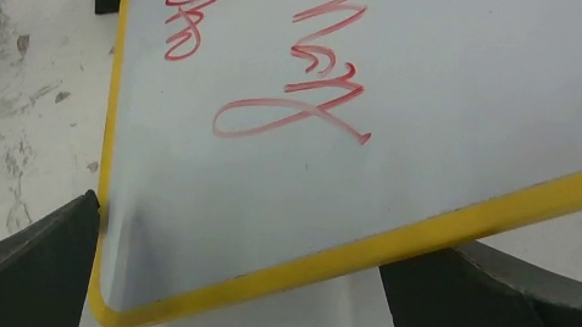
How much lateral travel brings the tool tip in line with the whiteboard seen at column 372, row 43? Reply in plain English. Measured left/right from the fingertips, the whiteboard seen at column 372, row 43 sits 3.9 cm right.
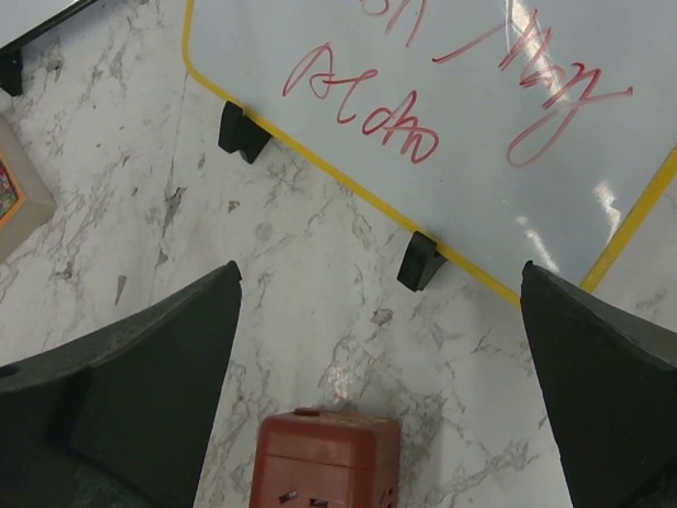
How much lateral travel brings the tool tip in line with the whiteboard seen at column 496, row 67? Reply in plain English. Measured left/right from the fingertips, the whiteboard seen at column 496, row 67 sits 5.1 cm right.
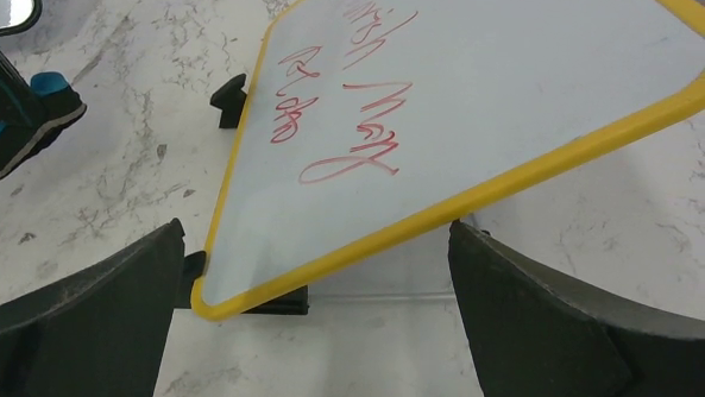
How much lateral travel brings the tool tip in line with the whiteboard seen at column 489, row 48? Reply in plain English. Measured left/right from the fingertips, the whiteboard seen at column 489, row 48 sits 6.9 cm right.
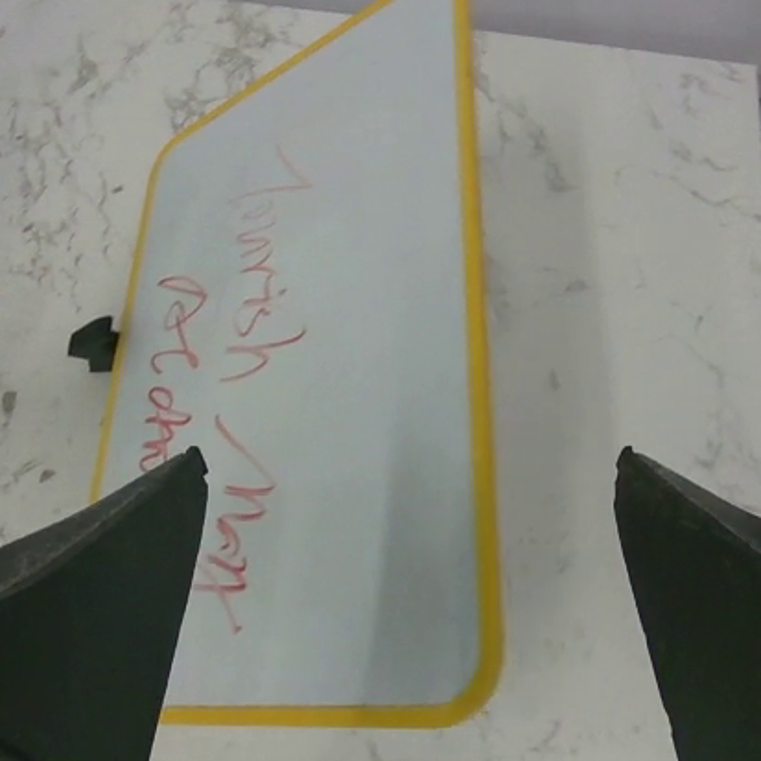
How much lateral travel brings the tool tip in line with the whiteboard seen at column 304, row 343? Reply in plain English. Measured left/right from the fingertips, the whiteboard seen at column 304, row 343 sits 4.0 cm left.
